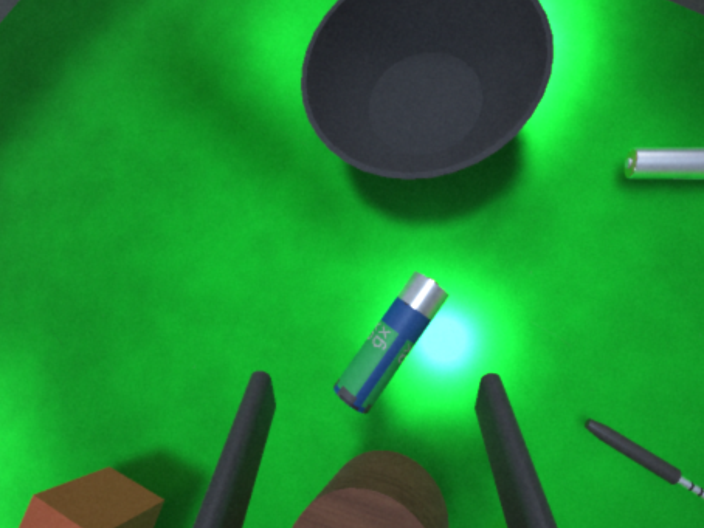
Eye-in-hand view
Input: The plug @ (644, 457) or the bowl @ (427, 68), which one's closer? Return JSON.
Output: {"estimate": "plug"}
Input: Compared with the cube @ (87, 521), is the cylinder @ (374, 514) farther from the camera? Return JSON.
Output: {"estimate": false}
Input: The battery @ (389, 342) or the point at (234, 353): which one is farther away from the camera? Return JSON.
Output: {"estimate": "point at (234, 353)"}
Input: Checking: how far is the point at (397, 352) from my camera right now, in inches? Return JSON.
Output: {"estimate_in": 6.9}
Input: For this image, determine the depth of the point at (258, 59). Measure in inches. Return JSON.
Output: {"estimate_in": 10.0}
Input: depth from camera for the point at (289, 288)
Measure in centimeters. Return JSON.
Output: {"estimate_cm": 21.7}
